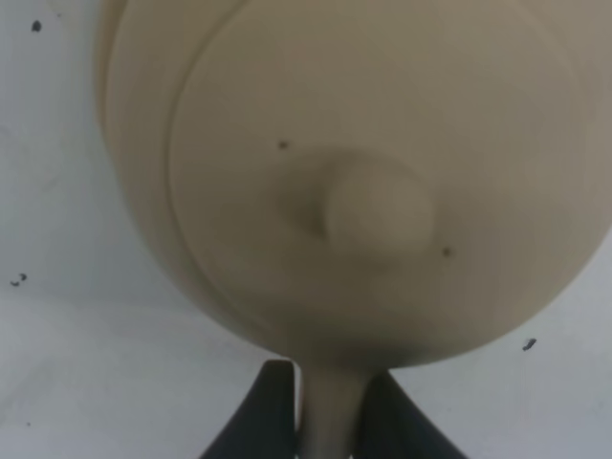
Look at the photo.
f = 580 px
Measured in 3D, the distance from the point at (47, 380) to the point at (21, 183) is seven centimetres.
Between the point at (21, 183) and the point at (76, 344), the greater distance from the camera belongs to the point at (76, 344).
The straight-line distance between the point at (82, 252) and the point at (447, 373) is twelve centimetres.
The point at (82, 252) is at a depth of sixteen centimetres.
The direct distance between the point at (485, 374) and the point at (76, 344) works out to thirteen centimetres.
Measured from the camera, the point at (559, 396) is nineteen centimetres away.
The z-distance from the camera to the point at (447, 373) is nineteen centimetres.
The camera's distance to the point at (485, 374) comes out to nineteen centimetres.
